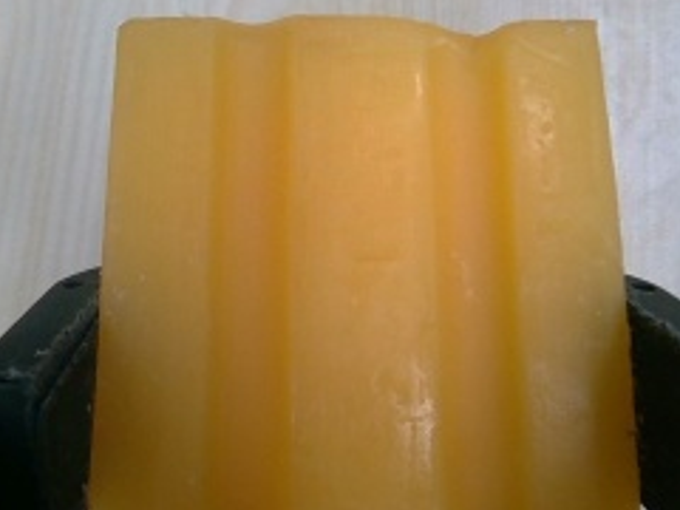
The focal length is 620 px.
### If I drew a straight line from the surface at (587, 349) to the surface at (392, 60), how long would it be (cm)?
Just about 4.4 cm.

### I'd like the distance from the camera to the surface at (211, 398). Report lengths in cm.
7.5 cm or so.

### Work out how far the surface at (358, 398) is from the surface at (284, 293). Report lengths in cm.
Roughly 1.6 cm in a straight line.

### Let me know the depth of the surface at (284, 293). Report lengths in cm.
Close to 7.6 cm.

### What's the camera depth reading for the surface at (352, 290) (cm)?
About 7.6 cm from the camera.

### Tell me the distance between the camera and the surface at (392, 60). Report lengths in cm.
It's roughly 8.1 cm from the lens.

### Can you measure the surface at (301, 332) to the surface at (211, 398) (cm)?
~1.4 cm

